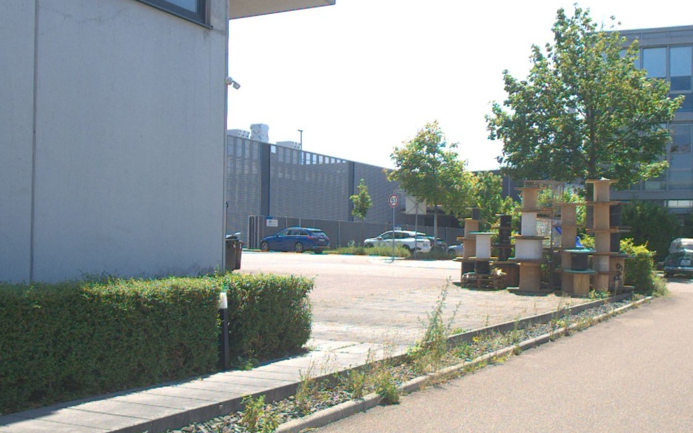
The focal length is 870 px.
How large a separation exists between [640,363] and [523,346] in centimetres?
159

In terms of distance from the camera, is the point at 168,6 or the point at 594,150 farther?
the point at 594,150

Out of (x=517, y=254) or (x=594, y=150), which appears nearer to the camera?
(x=517, y=254)

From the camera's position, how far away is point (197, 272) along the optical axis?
1002 centimetres

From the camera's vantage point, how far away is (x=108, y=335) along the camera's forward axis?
22.9ft

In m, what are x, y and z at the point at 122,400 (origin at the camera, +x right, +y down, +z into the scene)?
(-1.77, 1.39, 6.81)

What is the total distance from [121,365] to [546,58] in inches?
1294

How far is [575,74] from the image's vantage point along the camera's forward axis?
3791cm

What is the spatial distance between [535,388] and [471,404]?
1.17 m

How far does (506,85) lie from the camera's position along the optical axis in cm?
3631

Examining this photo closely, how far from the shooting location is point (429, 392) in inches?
347

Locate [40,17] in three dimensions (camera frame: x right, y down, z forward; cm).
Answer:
(-282, -175, 797)

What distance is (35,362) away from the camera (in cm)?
632

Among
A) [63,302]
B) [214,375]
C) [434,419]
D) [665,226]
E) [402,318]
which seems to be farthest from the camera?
[665,226]

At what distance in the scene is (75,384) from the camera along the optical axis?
689cm

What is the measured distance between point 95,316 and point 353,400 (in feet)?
7.92

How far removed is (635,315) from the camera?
59.0ft

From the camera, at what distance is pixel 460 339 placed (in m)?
11.3

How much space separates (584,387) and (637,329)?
6.59 meters

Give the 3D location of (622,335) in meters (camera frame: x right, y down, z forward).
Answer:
(4.54, 1.86, 14.36)

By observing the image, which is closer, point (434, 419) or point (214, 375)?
point (434, 419)

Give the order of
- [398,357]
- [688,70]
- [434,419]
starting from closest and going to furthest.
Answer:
[434,419] → [398,357] → [688,70]

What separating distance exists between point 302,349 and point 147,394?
9.91ft
